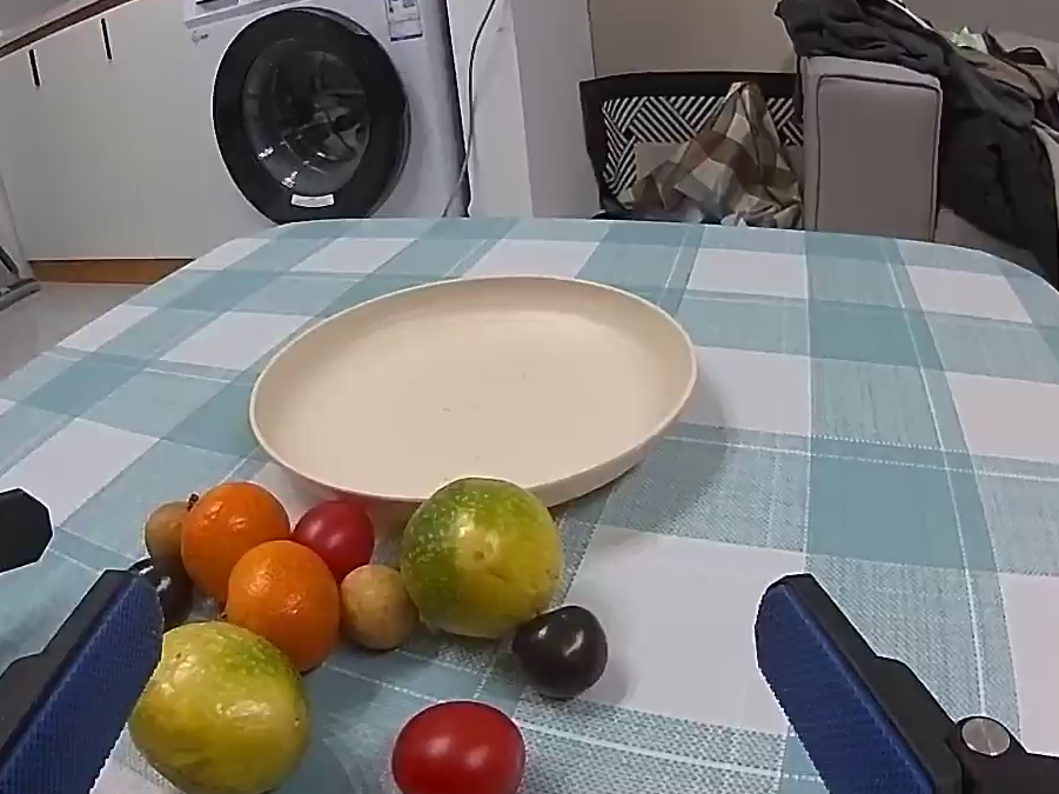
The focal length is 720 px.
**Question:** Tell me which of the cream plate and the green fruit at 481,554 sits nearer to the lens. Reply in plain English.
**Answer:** Looks like the green fruit.

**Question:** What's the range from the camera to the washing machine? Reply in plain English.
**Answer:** Roughly 1263mm.

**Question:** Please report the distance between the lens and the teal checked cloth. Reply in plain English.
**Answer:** That's 274mm.

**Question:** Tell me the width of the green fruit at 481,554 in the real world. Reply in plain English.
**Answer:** That'd be about 45mm.

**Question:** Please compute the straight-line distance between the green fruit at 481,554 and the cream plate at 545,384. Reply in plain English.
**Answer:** I get 163mm.

